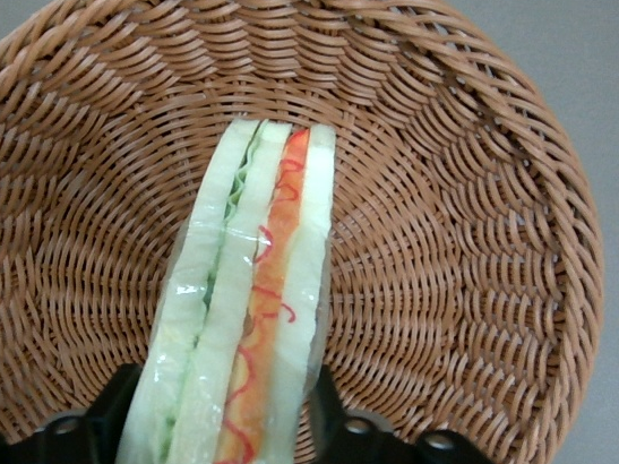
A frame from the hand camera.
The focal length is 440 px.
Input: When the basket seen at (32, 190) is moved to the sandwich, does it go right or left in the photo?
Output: Right
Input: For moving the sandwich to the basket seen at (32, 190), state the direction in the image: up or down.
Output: Up
